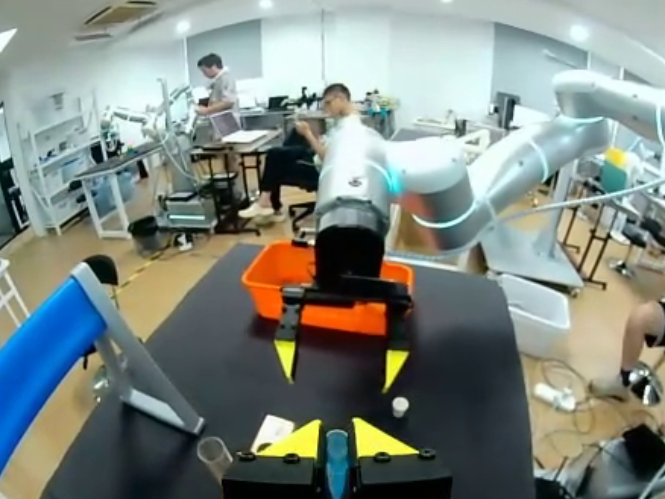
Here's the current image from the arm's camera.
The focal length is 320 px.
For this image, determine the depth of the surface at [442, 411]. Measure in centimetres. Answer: The surface at [442, 411] sits about 41.1 centimetres away.
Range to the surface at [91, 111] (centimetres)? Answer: Looks like 341.7 centimetres.
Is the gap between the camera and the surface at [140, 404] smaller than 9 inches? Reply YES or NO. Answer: NO
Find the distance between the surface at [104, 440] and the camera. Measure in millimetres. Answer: Approximately 341 millimetres.
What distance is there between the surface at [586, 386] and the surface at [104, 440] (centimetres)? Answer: Close to 196.0 centimetres.
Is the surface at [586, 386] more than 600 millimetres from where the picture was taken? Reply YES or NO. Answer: YES
